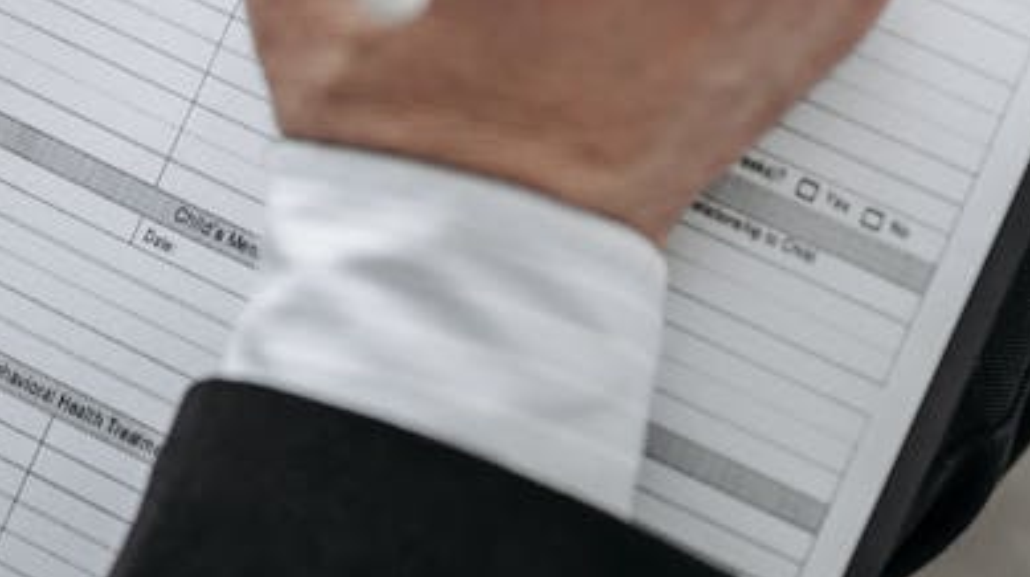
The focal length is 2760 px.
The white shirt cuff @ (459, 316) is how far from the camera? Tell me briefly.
From where the picture was taken, the white shirt cuff @ (459, 316) is about 460 mm away.
